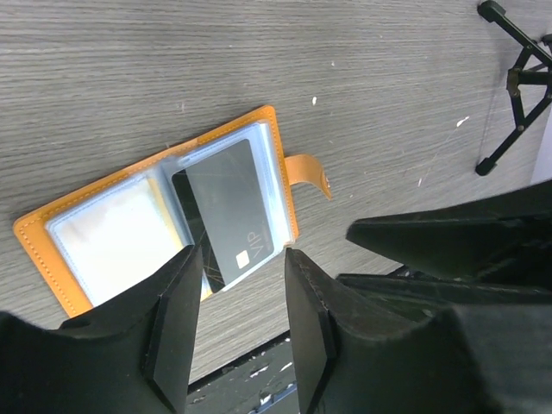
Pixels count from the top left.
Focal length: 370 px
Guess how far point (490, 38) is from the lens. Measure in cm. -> 40.4 centimeters
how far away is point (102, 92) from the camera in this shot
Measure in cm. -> 17.1 centimeters
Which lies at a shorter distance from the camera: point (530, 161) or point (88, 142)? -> Point (88, 142)
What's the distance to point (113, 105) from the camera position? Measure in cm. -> 17.7 centimeters
